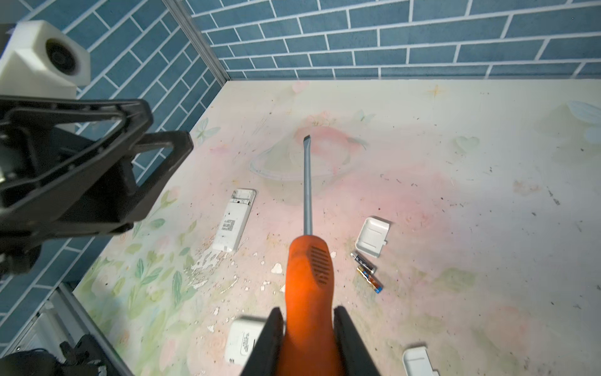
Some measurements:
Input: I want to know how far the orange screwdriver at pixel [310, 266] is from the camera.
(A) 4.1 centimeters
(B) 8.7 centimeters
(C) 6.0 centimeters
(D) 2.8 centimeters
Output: B
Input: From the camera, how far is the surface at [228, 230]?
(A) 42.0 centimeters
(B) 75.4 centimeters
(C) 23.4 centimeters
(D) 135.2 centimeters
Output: A
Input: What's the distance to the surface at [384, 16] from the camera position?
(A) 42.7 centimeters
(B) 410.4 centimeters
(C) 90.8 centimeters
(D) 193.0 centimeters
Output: A
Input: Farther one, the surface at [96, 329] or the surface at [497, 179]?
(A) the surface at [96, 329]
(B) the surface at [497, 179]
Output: A
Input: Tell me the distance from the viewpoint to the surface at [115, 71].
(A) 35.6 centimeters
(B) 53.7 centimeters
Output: B
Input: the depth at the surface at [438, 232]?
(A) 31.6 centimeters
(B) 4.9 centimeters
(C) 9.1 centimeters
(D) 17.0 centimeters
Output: A
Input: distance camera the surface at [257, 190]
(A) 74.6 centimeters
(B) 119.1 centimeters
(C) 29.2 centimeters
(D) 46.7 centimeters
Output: D
